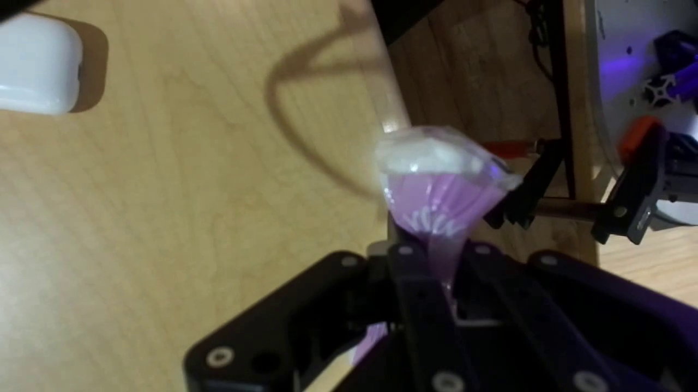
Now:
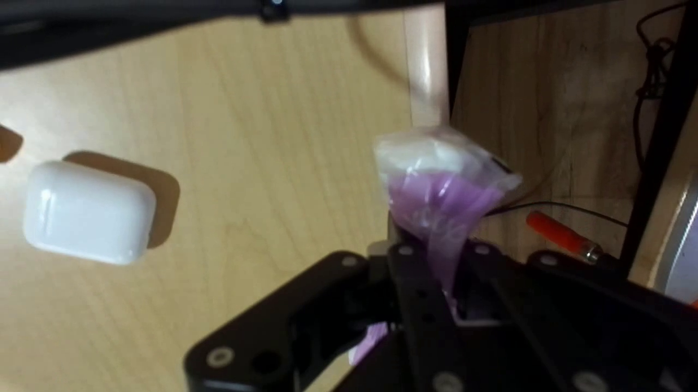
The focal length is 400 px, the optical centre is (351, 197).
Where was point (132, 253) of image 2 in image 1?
[62, 95]
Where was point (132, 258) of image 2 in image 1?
[63, 102]
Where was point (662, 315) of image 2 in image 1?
on the gripper
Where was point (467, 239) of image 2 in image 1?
on the gripper
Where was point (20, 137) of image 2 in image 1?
out of view
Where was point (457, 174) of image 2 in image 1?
moved
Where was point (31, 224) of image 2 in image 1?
out of view
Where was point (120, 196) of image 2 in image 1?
[42, 30]
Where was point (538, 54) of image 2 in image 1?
[447, 73]
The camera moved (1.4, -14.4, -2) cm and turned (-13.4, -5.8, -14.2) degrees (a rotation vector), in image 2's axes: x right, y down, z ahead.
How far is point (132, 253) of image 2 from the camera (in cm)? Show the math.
In image 1: (62, 95)
Lens distortion: small
With the camera's turn undone = (62, 95) rotated by (13.4, 5.8, 14.2) degrees = (138, -71)
Parallax in y = -71 − 253 = -324 px
Pixels from centre = -71 − 197 = -268 px
Depth = (focal length × move down − pixels from centre × move ahead) / parallax = (400 × (-14.4) − (-268) × (-2)) / (-324) = (-5760 − 536) / (-324) = -6296 / (-324) = 19.4 cm
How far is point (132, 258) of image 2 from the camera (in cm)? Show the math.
In image 1: (63, 102)
Lens distortion: small
With the camera's turn undone = (63, 102) rotated by (13.4, 5.8, 14.2) degrees = (138, -62)
Parallax in y = -62 − 258 = -320 px
Pixels from centre = -62 − 197 = -259 px
Depth = (focal length × move down − pixels from centre × move ahead) / parallax = (400 × (-14.4) − (-259) × (-2)) / (-320) = (-5760 − 518) / (-320) = -6278 / (-320) = 19.6 cm
